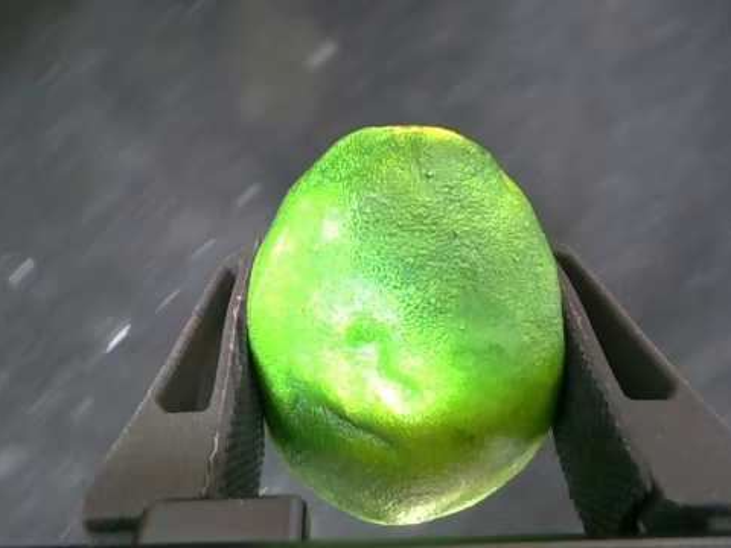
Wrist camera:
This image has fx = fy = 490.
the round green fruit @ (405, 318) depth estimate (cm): 7.9
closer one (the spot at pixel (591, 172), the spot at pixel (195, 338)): spot at pixel (195, 338)
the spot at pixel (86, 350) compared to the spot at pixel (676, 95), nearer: spot at pixel (86, 350)
